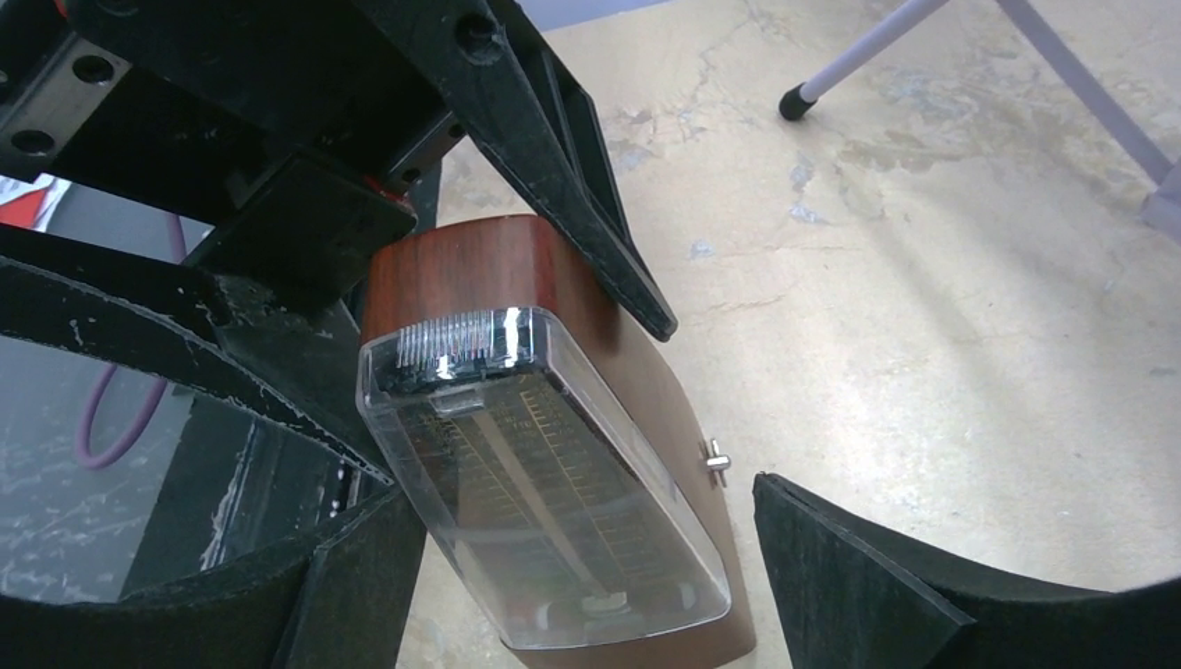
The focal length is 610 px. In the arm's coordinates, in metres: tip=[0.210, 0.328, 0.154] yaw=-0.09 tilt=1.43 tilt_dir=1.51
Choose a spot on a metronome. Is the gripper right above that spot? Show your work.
Metronome: at (522, 403)
Where the gripper would land: (591, 490)
Offset right in the picture ≈ -0.002 m
Offset up in the picture ≈ -0.006 m, ignoring height (the point only appears above the landing spot because of the viewpoint)
Picture right, in the arm's axes = (cos(yaw), sin(yaw)) = (cos(-0.09), sin(-0.09)) = (0.996, -0.090)
Picture up, in the arm's axes = (-sin(yaw), cos(yaw)) = (0.090, 0.996)
Move = offset right × picture right + offset up × picture up = -0.002 × (0.996, -0.090) + (-0.006) × (0.090, 0.996) = (-0.003, -0.006) m
Goal = tip + move = (0.210, 0.328) + (-0.003, -0.006) = (0.207, 0.322) m
Distance to move = √((-0.003)² + (-0.006)²) = 0.007 m
Lined up (within 0.02 m)? 0.007 < 0.02, so yes
